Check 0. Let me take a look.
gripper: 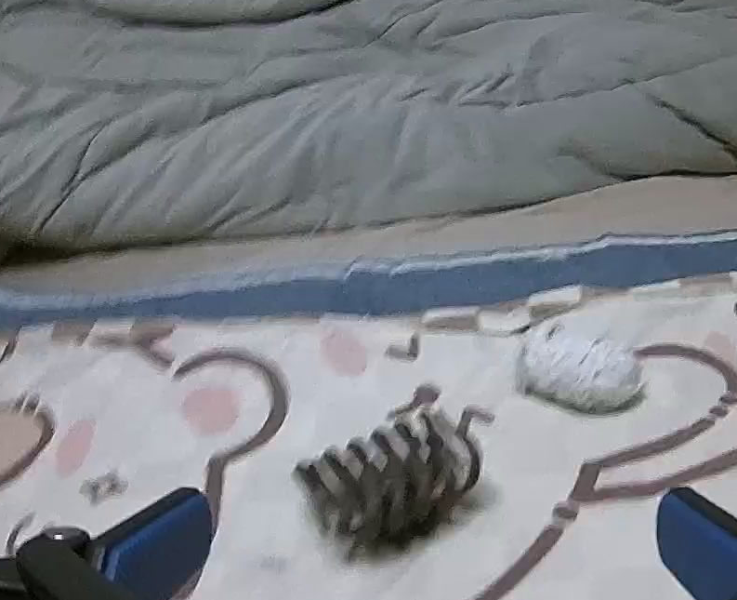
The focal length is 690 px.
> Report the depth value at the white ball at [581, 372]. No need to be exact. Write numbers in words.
Sixteen inches
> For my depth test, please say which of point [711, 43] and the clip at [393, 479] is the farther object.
Point [711, 43]
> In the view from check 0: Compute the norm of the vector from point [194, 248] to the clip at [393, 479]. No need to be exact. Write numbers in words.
Sixteen inches
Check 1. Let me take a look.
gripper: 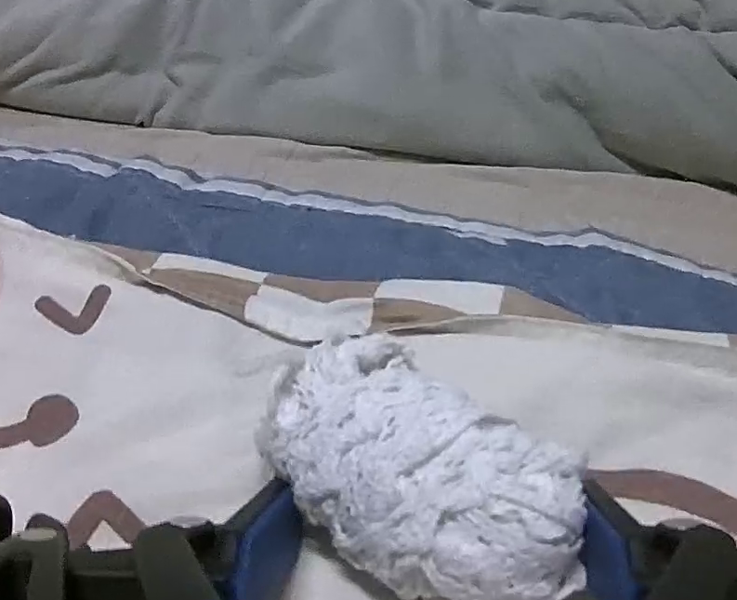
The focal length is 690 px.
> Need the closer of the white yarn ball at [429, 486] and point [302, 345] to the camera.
The white yarn ball at [429, 486]
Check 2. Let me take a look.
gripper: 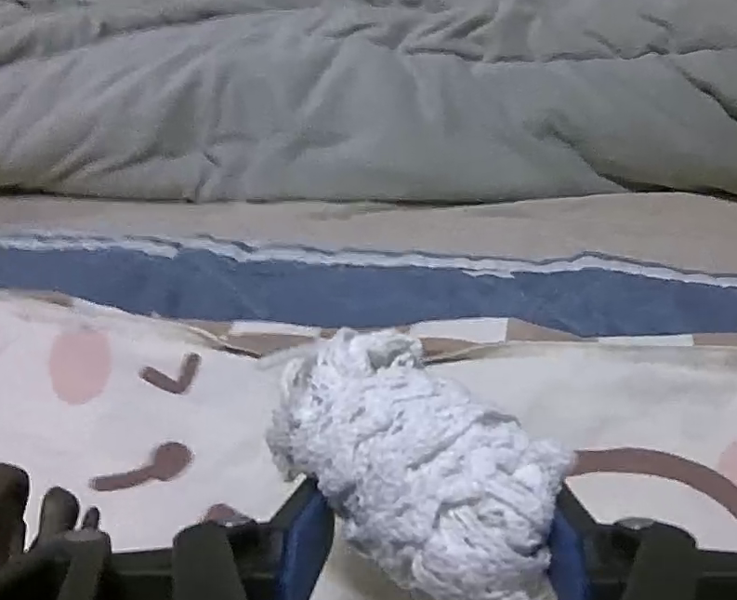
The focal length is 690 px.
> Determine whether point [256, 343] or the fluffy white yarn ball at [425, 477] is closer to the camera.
The fluffy white yarn ball at [425, 477]
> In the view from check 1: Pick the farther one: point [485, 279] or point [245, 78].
Point [245, 78]
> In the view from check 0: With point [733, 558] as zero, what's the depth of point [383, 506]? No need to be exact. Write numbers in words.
Ten inches
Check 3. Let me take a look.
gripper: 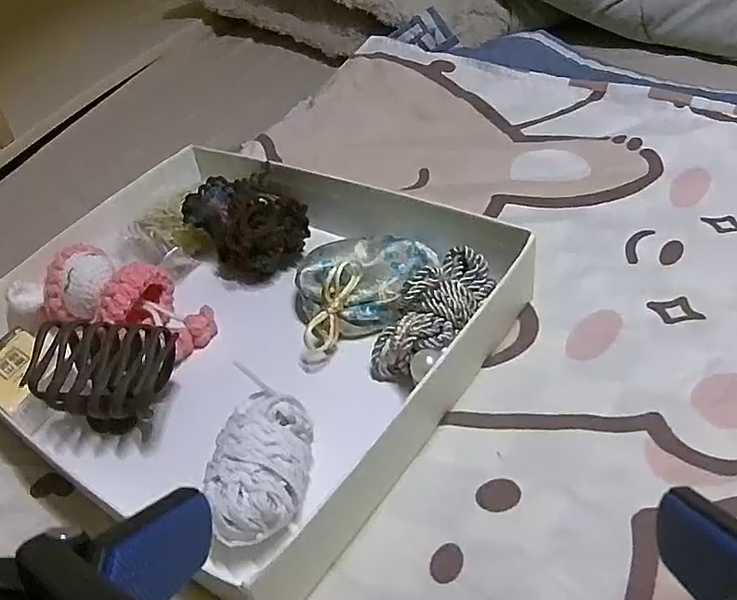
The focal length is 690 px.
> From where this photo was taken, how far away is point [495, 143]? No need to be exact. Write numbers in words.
Twenty-three inches
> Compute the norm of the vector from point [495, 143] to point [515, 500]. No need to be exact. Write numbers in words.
Fourteen inches
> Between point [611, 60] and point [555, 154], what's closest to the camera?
Point [555, 154]
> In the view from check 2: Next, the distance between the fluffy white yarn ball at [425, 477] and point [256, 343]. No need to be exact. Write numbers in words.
Seven inches
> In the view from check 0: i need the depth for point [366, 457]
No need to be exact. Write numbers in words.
Fifteen inches
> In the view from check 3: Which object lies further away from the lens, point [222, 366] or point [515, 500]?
Point [222, 366]
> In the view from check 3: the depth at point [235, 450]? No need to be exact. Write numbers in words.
Thirteen inches
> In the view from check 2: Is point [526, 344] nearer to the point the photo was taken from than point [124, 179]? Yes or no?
Yes
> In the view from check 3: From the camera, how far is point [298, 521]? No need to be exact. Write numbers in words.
Thirteen inches
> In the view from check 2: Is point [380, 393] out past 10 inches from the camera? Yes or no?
No
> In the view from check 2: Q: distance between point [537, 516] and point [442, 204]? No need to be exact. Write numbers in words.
Fourteen inches
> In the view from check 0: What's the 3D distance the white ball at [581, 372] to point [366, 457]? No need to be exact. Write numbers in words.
Six inches
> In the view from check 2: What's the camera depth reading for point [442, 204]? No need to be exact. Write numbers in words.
Eighteen inches
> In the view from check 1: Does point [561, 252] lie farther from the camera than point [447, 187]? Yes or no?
No
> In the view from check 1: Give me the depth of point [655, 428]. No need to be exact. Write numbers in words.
Seven inches
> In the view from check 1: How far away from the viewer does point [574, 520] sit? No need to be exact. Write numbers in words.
Five inches
